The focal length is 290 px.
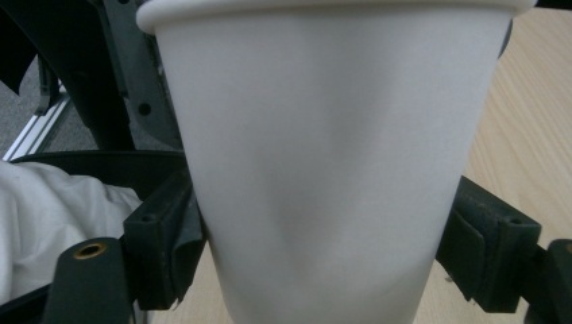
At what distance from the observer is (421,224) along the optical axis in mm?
62

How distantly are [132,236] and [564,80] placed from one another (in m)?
0.393

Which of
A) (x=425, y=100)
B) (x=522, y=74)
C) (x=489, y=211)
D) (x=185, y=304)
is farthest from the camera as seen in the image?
(x=522, y=74)

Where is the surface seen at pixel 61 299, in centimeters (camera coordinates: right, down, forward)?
(-3.8, 2.3, 4.9)

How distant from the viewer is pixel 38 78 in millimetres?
1001

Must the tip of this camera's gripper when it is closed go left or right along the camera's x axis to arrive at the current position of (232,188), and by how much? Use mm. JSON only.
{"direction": "left", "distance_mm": 19}

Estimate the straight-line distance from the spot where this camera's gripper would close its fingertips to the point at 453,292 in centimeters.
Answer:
12.9

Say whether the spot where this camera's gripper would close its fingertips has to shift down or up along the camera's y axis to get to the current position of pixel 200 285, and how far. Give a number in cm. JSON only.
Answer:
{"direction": "down", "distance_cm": 6.3}

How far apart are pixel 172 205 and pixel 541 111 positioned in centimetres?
32.5

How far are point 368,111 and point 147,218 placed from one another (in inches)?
2.06

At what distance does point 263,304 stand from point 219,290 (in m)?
0.107

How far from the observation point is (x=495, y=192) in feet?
0.691

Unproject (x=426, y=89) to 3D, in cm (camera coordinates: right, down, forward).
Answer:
(2.2, -1.1, 4.6)

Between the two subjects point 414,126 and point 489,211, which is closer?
point 414,126

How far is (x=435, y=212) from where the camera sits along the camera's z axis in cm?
6.3

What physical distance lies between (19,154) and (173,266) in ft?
3.527

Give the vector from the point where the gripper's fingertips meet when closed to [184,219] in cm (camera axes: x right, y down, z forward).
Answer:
(-3.4, 0.8, -4.0)

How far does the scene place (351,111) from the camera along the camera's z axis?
0.045 meters

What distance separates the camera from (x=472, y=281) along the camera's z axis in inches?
2.82

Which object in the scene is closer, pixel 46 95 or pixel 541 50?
pixel 541 50

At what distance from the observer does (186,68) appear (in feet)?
0.165

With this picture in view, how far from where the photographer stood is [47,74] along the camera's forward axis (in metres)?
0.955

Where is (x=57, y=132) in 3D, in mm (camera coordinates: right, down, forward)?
(-723, -91, 923)

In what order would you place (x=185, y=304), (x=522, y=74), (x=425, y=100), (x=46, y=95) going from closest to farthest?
1. (x=425, y=100)
2. (x=185, y=304)
3. (x=522, y=74)
4. (x=46, y=95)

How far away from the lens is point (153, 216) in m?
0.065

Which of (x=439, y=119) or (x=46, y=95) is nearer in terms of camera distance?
(x=439, y=119)

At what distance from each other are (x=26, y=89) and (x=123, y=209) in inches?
41.09
